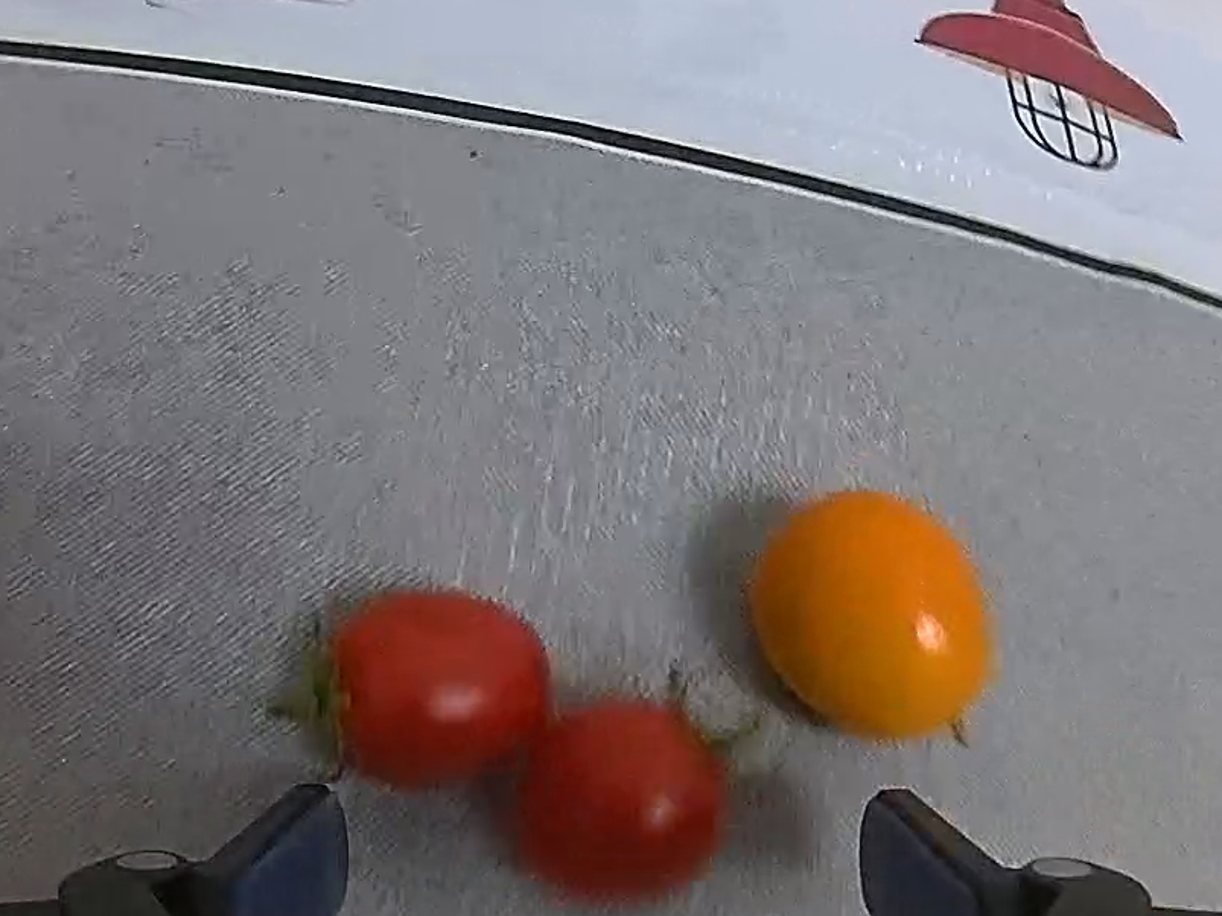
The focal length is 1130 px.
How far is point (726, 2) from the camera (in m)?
0.246
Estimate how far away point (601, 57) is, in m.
0.232
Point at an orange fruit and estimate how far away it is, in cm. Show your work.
Position in the image: (871, 615)
Edges: (845, 490), (892, 741)
Size in the image = √((892 − 845)² + (741 − 490)²) = 255 px
Physical size ≈ 4.0 cm
Distance from the camera = focal length × physical size / size in the image = 1130 × 4.0 / 255 = 17.7 cm
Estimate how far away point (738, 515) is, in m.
0.197
